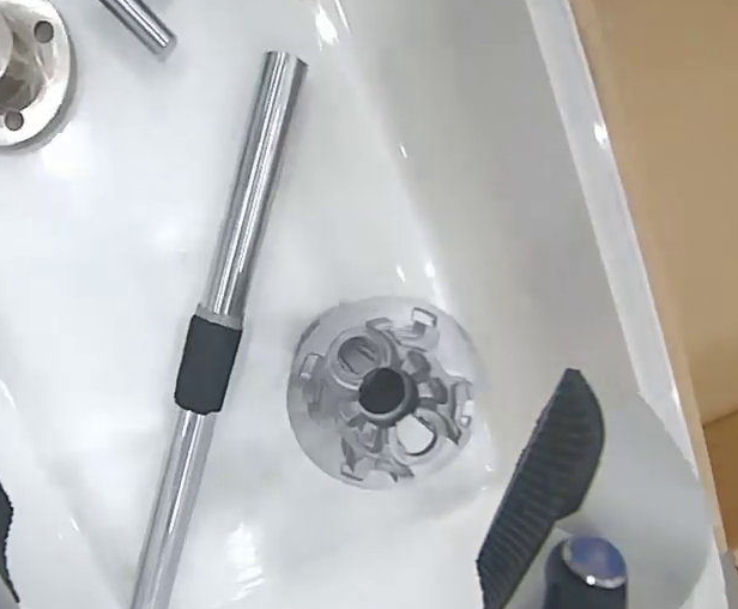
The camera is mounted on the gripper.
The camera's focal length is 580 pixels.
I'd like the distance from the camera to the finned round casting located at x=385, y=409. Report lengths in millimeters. Approximately 190mm.
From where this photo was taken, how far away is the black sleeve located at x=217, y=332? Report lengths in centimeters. Approximately 20.3cm.
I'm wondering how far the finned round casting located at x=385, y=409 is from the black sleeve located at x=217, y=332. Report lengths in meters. Approximately 0.065m.
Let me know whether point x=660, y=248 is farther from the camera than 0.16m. Yep.
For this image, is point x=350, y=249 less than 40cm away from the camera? Yep.
